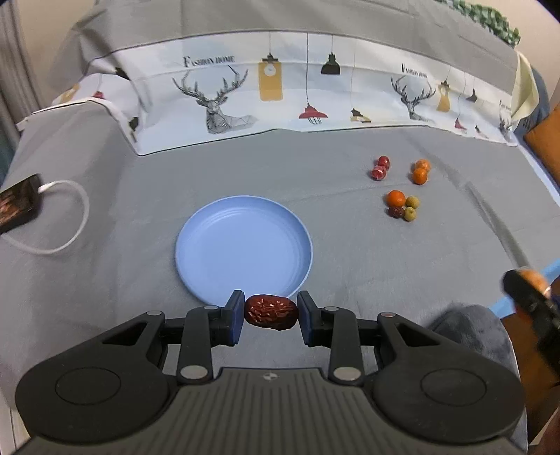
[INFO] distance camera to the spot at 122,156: 44.1 centimeters
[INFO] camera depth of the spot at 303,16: 48.2 centimeters
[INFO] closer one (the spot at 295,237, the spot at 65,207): the spot at 65,207
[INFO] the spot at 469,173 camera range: 55.8 centimeters
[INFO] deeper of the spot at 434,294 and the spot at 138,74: the spot at 138,74
